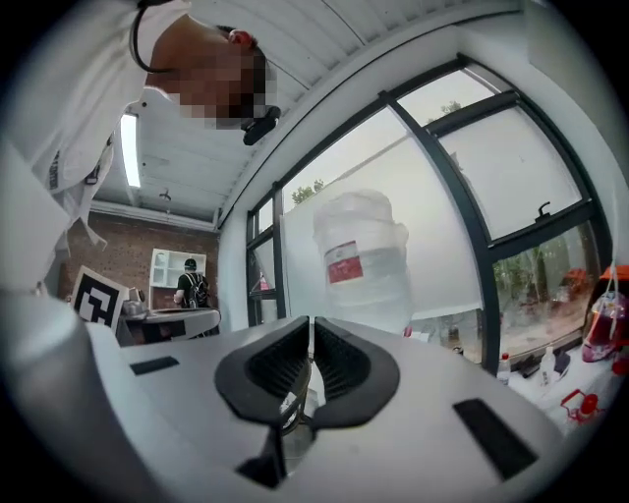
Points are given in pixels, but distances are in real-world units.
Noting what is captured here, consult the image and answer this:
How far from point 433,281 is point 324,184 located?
1.214 metres

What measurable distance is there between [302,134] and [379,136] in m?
0.801

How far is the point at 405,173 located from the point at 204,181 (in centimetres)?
266.1

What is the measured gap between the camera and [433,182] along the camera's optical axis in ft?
2.397

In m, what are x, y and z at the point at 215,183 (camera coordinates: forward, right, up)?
(2.042, -1.612, 1.021)

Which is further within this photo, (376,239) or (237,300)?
(237,300)

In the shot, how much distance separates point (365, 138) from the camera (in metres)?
1.115

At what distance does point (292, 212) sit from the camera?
1707 mm

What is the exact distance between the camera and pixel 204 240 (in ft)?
8.863

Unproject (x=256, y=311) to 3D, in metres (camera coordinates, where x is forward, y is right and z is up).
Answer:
(2.082, -0.906, -1.014)

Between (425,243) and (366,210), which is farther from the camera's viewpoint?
(425,243)

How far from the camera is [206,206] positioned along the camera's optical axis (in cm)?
254.6

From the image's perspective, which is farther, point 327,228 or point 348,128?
point 348,128

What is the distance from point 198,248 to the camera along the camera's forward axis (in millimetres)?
2559

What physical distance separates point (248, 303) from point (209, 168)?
2094 millimetres

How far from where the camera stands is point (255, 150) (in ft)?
5.473

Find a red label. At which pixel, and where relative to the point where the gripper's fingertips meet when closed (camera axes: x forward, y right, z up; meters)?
(345,268), offset (0.286, 0.089, -0.008)

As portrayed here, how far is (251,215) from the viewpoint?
251.0 cm
